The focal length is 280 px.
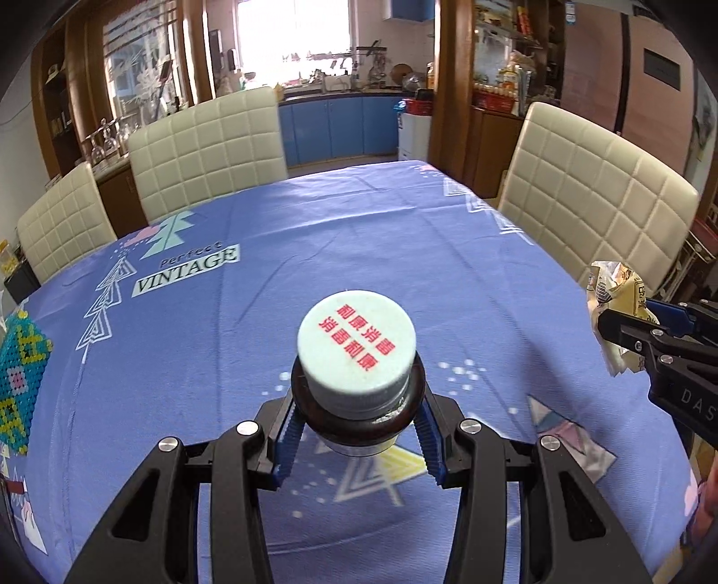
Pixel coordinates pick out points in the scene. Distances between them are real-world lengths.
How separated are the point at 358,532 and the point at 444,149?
2075mm

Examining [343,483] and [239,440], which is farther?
[343,483]

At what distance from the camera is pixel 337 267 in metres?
0.29

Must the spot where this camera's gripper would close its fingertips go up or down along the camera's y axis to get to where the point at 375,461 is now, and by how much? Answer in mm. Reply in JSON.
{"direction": "down", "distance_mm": 67}

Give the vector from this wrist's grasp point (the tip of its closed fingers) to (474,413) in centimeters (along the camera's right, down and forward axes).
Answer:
(8.4, 4.4, 4.7)

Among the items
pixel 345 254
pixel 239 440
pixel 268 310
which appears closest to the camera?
pixel 239 440

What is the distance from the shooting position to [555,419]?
0.16 meters

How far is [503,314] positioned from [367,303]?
21.5 centimetres

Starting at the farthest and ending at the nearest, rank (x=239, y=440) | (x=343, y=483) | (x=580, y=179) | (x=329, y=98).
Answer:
(x=329, y=98) > (x=580, y=179) > (x=343, y=483) > (x=239, y=440)

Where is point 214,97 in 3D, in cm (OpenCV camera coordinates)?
(-81.6, -117.1, 106.4)

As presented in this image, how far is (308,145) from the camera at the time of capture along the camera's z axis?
100.29 inches

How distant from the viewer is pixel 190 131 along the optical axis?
45.5 cm

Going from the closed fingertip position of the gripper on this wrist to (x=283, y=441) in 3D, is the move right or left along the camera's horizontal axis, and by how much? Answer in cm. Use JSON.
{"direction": "left", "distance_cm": 2.3}

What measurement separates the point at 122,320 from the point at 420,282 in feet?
1.18

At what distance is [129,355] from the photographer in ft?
0.71

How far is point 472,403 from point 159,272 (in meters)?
0.40

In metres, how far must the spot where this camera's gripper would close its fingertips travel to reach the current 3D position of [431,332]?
0.12

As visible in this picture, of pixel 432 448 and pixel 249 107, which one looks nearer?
pixel 432 448

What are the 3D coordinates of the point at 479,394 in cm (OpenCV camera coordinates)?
(9.1, 6.7, 18.8)

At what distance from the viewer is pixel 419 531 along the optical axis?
12.5cm

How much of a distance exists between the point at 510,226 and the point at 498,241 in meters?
0.06

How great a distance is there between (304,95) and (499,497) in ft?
11.14

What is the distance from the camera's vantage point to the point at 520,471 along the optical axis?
60 mm

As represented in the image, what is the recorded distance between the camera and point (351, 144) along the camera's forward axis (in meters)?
2.67

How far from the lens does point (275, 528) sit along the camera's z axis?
5.01 inches

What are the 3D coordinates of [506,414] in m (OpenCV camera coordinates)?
(0.110, 0.082, 0.174)

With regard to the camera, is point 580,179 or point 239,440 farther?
point 580,179
